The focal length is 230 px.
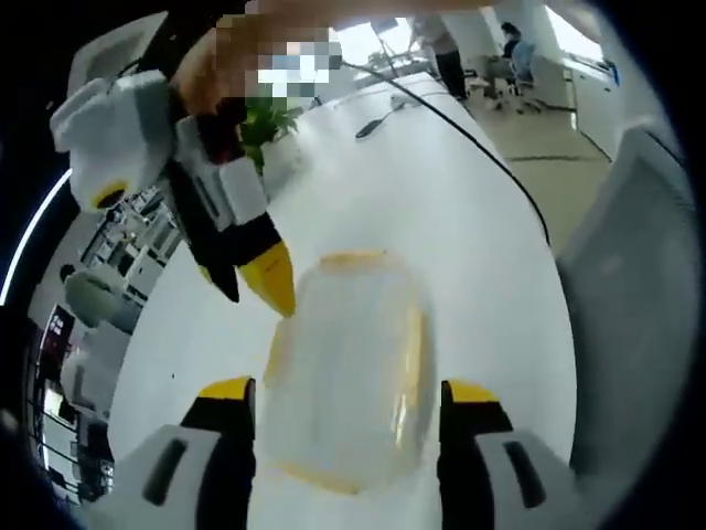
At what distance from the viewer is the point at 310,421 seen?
0.653 feet

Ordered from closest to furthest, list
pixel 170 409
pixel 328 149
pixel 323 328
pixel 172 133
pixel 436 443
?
pixel 172 133 < pixel 436 443 < pixel 323 328 < pixel 170 409 < pixel 328 149

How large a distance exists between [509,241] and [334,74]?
5.180 metres

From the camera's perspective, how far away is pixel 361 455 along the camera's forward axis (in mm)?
160

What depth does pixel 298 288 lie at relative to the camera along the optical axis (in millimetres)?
318

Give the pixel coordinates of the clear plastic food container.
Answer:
[348, 371]

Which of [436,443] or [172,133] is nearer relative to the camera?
[172,133]

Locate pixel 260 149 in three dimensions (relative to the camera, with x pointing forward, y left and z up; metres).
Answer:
(0.513, 0.229, 0.325)

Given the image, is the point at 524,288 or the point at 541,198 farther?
the point at 541,198

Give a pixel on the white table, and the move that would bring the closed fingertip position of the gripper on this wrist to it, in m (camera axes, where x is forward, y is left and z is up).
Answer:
(485, 242), offset (0.106, -0.159, 0.087)

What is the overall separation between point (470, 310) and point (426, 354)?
5.9cm

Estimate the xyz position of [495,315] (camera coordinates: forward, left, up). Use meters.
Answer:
(0.182, -0.137, -0.038)

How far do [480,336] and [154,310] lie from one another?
89.7 cm

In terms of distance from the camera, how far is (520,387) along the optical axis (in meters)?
0.136

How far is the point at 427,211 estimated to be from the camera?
0.972 feet

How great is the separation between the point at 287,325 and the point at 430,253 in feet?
0.649

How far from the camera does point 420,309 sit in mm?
222

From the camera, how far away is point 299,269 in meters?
0.341

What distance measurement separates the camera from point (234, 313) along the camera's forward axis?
1.167ft
